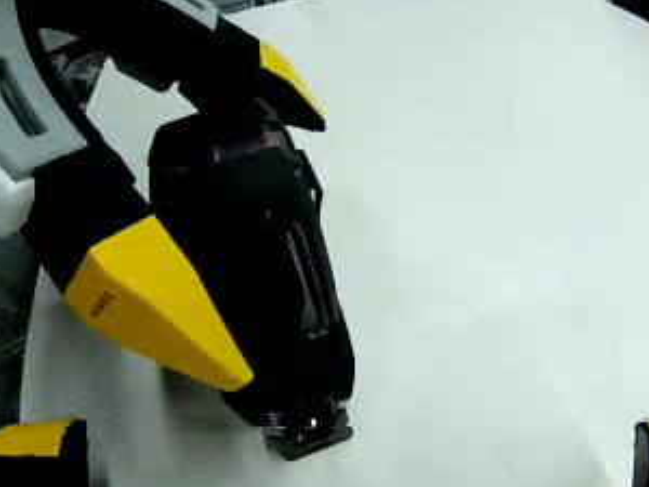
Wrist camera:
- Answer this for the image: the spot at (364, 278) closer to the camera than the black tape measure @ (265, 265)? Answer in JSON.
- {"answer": false}
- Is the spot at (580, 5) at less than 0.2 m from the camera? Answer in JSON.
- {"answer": false}
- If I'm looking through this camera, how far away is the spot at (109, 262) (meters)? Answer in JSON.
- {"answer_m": 0.09}
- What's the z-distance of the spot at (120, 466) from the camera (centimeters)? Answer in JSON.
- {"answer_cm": 14}
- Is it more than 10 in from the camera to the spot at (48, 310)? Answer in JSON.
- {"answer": false}
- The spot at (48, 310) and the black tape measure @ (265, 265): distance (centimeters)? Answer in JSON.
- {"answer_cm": 14}
